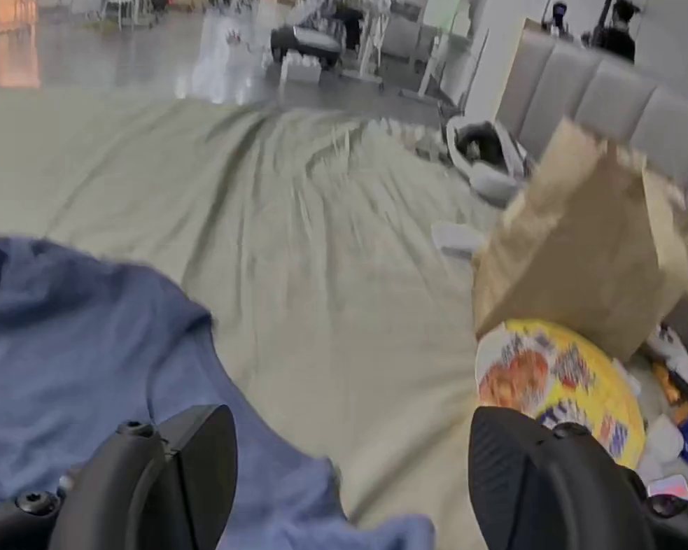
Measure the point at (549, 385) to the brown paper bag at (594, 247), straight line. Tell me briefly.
About 0.135 meters, straight-line.
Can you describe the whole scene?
A dark gripper reaches over a bed-like surface with a blue garment spread out on the left. On the right are a brown paper bag, a round container with a yellow printed lid, a white and black headset-like object and some smaller clutter. Behind it is a room with a shiny floor and some equipment on stands.
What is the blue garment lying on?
A wrinkled, pale greenish-beige sheet
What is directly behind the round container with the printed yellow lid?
A brown paper bag is right behind it.
